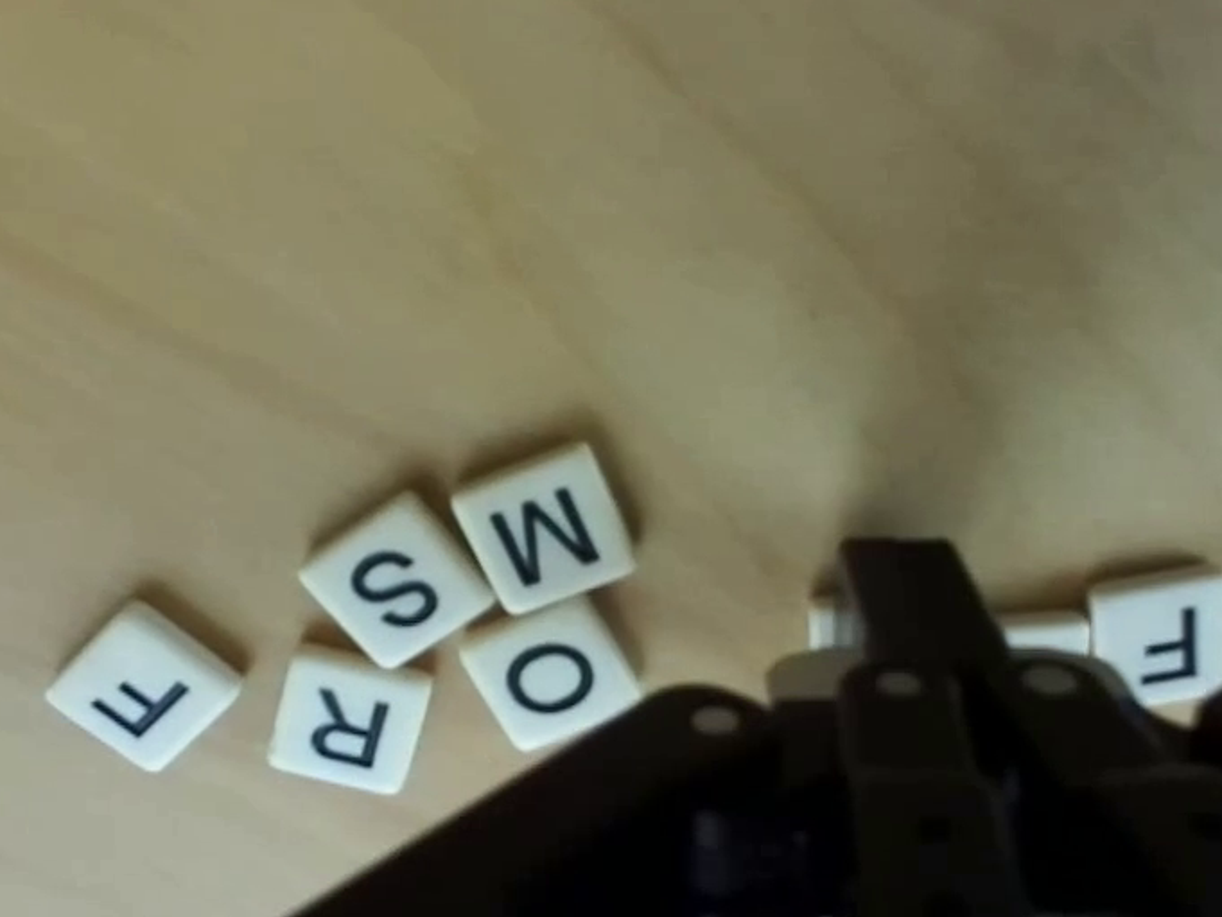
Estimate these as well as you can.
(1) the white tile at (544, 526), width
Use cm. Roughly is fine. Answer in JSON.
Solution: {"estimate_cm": 2}
